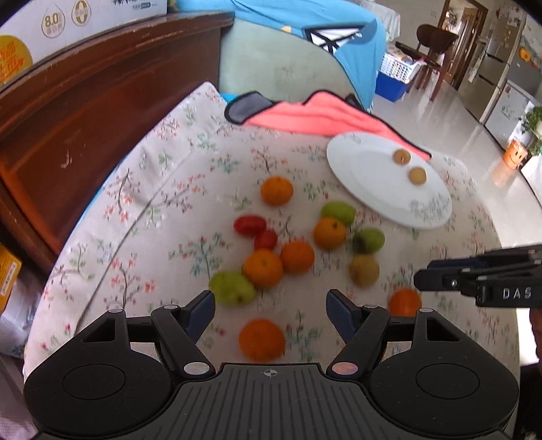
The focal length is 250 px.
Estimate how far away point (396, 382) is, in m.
0.05
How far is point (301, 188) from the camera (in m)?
0.29
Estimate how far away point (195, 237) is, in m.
0.23
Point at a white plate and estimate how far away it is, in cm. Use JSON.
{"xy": [360, 159], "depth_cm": 34.5}
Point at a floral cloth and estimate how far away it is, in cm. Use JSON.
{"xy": [151, 240], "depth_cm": 22.6}
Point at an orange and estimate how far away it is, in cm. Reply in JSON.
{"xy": [262, 268], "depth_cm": 19.9}
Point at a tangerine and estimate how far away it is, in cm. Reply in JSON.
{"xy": [298, 254], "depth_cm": 21.2}
